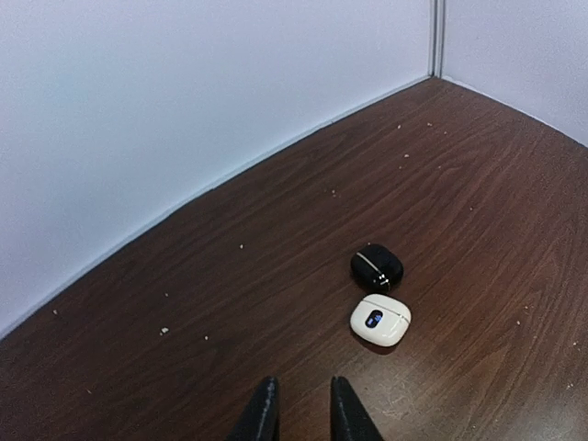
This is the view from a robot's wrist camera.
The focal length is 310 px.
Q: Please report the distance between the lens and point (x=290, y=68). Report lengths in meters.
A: Estimated at 0.462 meters.
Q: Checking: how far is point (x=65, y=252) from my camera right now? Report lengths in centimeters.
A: About 37.9 centimeters from the camera.
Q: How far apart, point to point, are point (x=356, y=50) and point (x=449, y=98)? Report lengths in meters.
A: Just about 0.223 meters.
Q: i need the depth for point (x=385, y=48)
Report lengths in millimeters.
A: 556 millimeters or so.
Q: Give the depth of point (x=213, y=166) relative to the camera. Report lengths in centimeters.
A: It's roughly 47.5 centimeters from the lens.
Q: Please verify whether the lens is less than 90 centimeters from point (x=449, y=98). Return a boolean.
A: True
